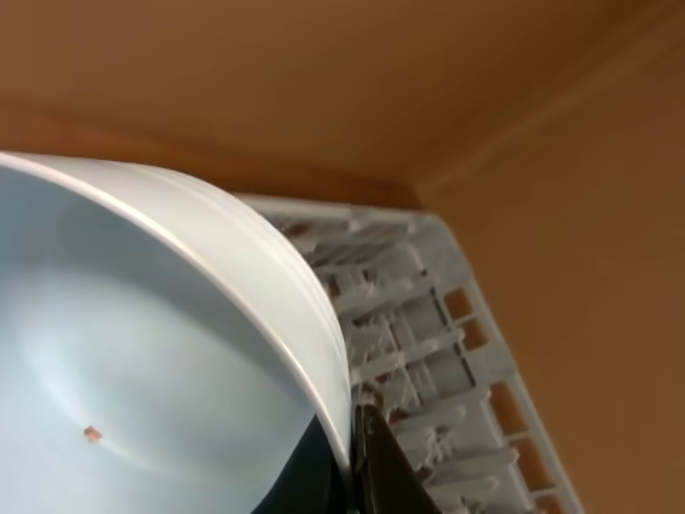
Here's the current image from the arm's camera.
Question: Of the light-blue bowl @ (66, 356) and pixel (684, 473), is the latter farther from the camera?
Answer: yes

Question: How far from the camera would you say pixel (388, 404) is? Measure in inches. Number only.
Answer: 15.9

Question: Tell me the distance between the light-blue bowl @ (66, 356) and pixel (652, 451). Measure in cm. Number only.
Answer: 60.3

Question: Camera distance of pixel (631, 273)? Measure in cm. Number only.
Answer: 52.7

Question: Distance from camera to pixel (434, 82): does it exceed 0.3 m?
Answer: yes

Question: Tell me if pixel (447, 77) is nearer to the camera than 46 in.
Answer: yes

